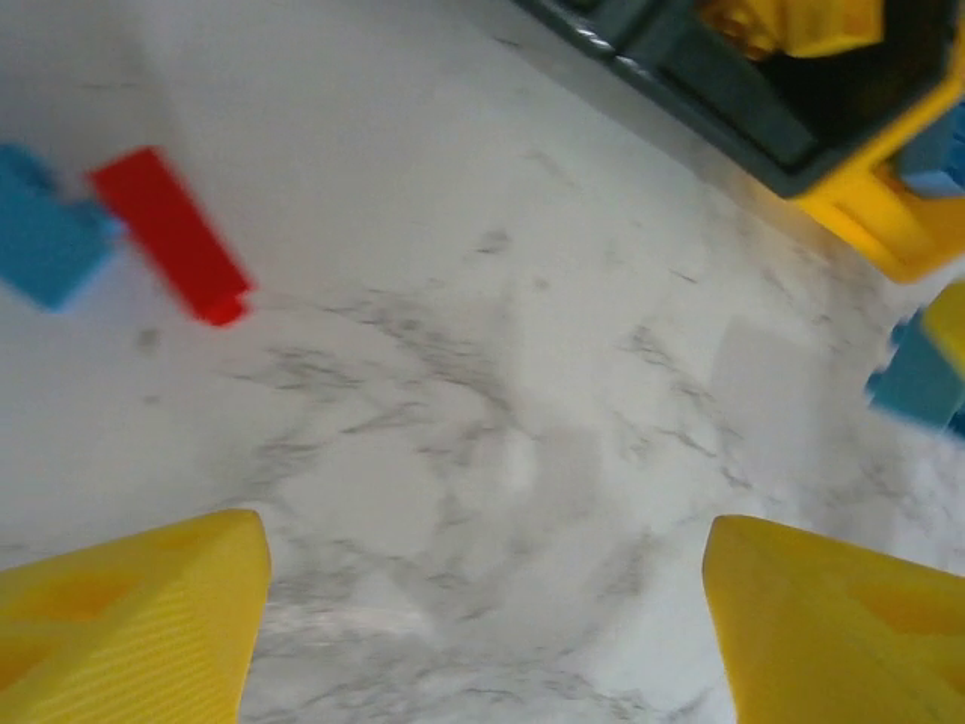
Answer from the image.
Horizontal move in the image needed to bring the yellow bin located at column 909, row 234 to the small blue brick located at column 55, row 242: left.
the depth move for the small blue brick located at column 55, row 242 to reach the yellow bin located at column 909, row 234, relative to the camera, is farther
